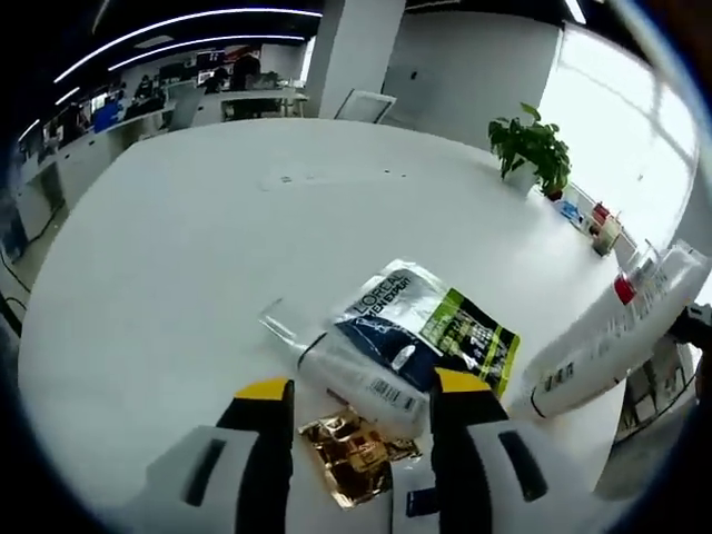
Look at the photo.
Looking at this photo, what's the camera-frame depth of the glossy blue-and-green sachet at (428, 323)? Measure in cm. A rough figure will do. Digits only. 19
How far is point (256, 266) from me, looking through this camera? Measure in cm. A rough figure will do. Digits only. 20
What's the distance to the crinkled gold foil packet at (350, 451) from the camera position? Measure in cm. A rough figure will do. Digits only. 11
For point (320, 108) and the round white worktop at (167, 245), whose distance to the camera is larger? point (320, 108)
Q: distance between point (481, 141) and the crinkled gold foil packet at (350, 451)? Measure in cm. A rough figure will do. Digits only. 272
